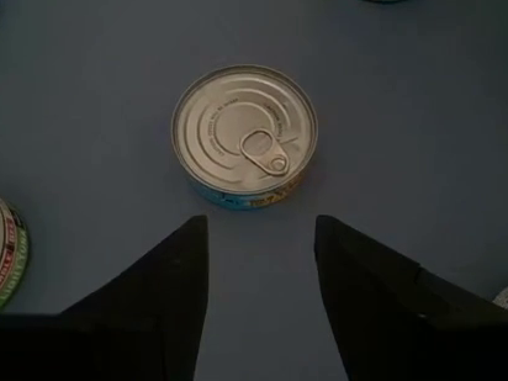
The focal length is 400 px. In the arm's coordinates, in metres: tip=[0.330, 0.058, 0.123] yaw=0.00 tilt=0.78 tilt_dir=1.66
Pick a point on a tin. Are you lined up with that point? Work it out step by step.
Tin: pixel (244, 133)
Spot straight below the gripper: (260, 288)
Offset right in the picture ≈ -0.007 m
Offset up in the picture ≈ 0.084 m
Picture right, in the arm's axes = (cos(yaw), sin(yaw)) = (cos(0.00), sin(0.00)) = (1.000, 0.000)
Picture up, in the arm's axes = (-sin(yaw), cos(yaw)) = (0.000, 1.000)
Move = offset right × picture right + offset up × picture up = -0.007 × (1.000, 0.000) + 0.084 × (0.000, 1.000) = (-0.007, 0.084) m
Target = tip + move = (0.330, 0.058) + (-0.007, 0.084) = (0.323, 0.142) m
Length of the move = √((-0.007)² + 0.084²) = 0.084 m
Lined up (within 0.02 m)? 0.084 ≥ 0.02, so no
